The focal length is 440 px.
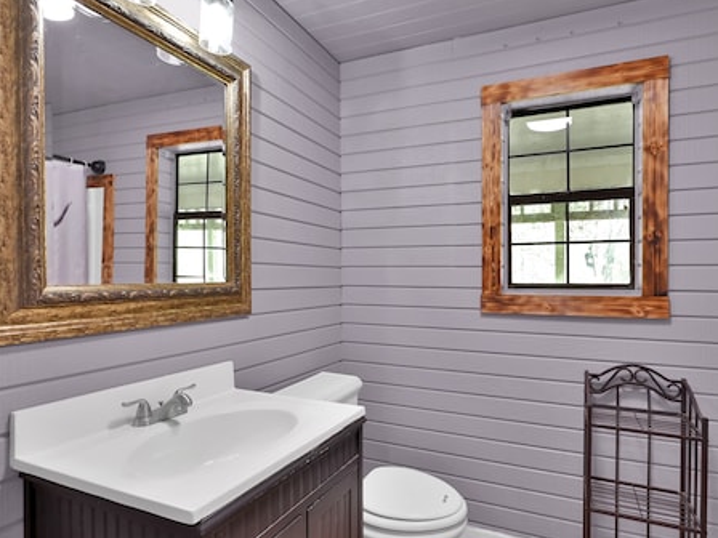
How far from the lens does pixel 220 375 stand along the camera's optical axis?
1.64 m

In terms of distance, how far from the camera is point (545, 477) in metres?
1.95

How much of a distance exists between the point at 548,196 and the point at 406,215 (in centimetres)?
72

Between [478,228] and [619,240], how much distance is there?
651 millimetres

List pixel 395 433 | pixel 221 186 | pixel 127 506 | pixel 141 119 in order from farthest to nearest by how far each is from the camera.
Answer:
pixel 395 433 > pixel 221 186 > pixel 141 119 > pixel 127 506

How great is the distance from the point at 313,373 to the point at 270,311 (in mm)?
458

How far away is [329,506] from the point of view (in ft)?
4.09

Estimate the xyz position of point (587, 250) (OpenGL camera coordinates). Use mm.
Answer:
(1183, 94, -2135)

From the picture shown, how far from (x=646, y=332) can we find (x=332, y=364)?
5.06ft

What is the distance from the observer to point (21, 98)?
44.6 inches

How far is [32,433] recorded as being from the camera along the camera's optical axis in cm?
113

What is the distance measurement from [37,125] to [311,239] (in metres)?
1.22

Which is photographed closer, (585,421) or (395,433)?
(585,421)

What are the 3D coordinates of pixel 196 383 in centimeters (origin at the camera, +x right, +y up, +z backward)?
(-54, -39, -154)

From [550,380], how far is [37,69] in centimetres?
210

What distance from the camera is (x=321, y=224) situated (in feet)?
7.59

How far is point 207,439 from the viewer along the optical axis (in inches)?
55.1

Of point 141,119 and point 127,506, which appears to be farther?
point 141,119

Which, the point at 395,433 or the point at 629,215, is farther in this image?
the point at 395,433

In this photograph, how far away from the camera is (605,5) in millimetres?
1860

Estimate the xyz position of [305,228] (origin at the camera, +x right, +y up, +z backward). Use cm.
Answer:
(-25, 20, -218)

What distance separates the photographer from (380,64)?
7.81 feet

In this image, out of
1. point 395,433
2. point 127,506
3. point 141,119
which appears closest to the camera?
point 127,506
